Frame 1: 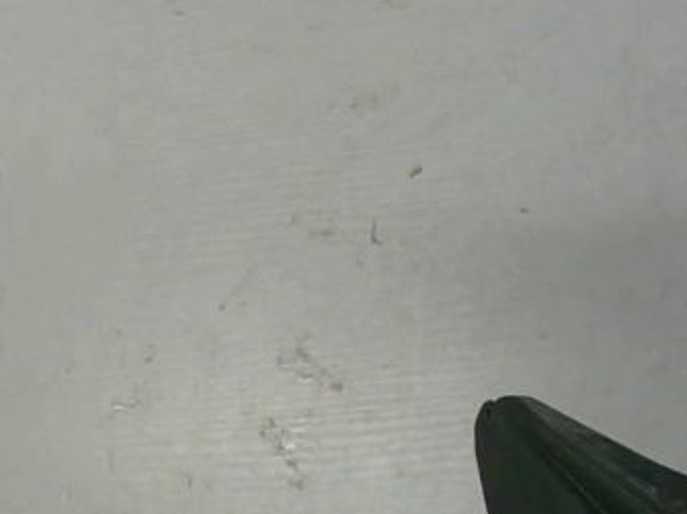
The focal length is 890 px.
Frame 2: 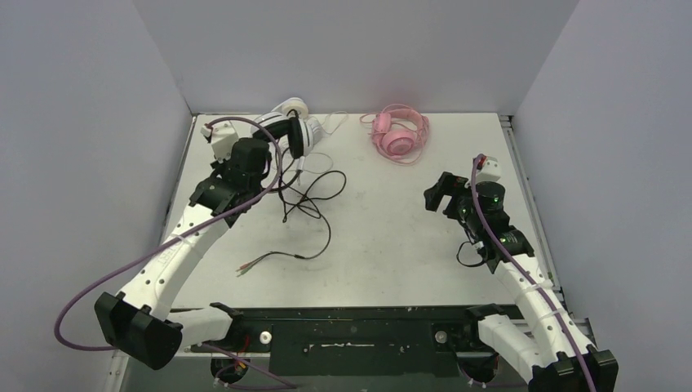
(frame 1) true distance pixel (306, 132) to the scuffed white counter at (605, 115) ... 0.112 m
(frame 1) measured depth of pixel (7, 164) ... 0.392 m
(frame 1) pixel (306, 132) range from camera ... 0.361 m
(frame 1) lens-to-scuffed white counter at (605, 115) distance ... 0.335 m
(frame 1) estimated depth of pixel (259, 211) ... 0.357 m
